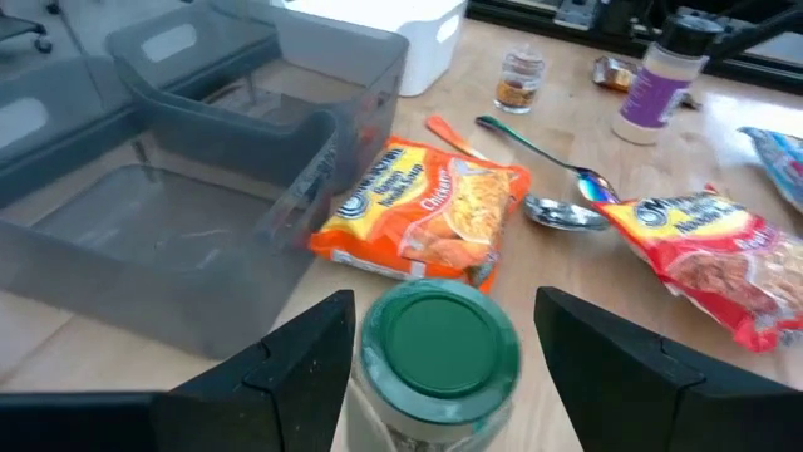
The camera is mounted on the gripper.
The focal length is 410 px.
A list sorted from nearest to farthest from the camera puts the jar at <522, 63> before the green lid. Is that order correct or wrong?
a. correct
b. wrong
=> b
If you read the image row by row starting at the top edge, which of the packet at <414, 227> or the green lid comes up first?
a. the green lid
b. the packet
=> b
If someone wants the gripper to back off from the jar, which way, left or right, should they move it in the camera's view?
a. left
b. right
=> a
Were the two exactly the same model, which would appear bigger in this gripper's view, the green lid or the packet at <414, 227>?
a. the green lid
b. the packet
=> a
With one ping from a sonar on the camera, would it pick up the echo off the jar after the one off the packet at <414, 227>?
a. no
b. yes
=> b
